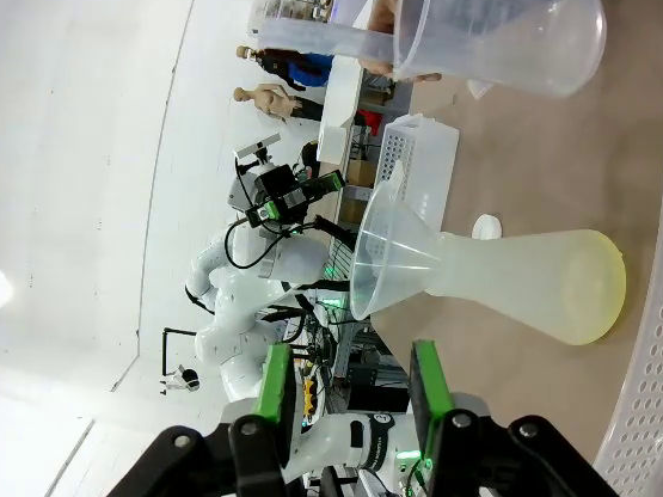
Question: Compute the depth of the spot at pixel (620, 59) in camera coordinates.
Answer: 0.323 metres.

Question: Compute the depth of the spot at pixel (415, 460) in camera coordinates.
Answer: 0.798 metres.

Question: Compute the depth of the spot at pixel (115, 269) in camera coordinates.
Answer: 4.070 metres.

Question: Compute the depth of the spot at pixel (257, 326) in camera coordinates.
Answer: 1.070 metres.

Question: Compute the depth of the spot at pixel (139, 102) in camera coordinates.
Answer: 3.812 metres.

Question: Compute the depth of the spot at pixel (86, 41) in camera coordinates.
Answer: 3.538 metres.

